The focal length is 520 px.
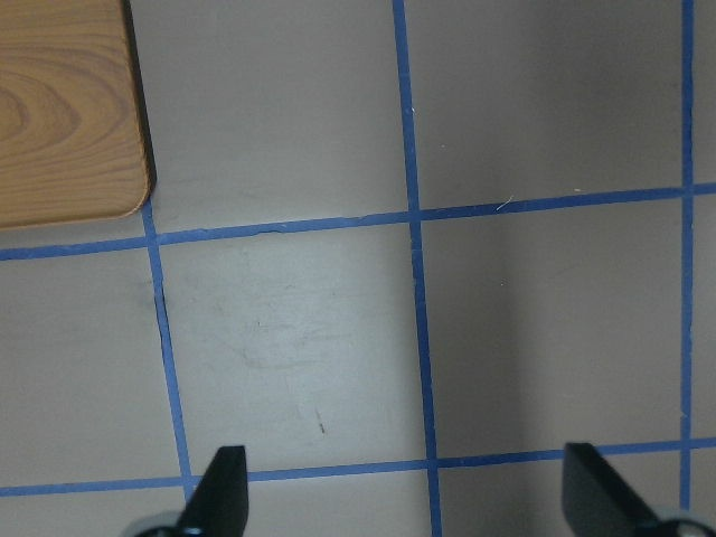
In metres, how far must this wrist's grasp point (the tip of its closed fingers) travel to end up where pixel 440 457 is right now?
0.36

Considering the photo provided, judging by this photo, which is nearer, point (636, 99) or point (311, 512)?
point (636, 99)

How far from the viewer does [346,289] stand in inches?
18.76

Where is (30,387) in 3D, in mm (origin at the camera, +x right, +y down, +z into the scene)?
(-321, 116, 499)

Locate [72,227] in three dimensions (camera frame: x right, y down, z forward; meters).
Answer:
(-0.267, -0.037, 0.474)

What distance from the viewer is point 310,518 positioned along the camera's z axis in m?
0.51

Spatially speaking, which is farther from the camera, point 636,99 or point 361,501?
point 361,501

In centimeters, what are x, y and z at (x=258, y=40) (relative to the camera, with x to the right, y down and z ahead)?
(-9.0, -19.6, 44.6)

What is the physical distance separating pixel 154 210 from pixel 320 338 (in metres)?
0.19

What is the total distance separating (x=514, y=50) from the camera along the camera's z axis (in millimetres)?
442

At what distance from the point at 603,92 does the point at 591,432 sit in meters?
0.31

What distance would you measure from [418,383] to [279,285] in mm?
160

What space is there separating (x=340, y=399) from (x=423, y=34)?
0.34m

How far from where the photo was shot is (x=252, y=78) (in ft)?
1.48

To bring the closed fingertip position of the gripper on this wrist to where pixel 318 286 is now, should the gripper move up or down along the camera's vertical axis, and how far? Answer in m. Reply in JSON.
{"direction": "up", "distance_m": 0.041}

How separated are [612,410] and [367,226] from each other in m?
0.29

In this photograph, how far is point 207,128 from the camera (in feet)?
1.50

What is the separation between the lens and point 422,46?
1.455 ft

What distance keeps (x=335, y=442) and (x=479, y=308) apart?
189 millimetres

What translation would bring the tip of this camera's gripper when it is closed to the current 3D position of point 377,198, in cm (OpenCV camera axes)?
(0.1, -12.0, 30.3)

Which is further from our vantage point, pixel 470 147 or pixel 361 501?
pixel 361 501

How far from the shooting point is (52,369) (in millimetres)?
496

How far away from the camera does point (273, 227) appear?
18.50 inches

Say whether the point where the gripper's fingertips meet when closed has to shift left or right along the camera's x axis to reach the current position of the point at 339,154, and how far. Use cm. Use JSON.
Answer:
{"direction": "left", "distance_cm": 3.3}

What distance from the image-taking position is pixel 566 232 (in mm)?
463
